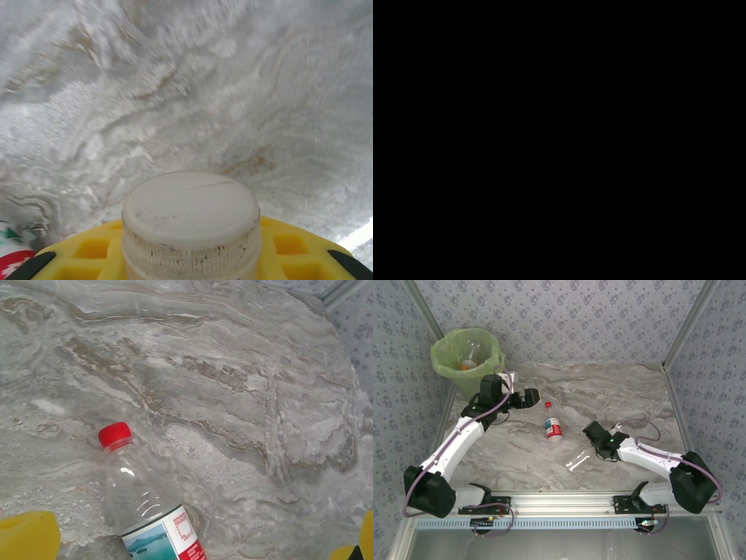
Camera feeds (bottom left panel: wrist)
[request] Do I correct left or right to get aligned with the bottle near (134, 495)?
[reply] left
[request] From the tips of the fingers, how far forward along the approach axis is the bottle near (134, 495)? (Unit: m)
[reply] 0.165 m
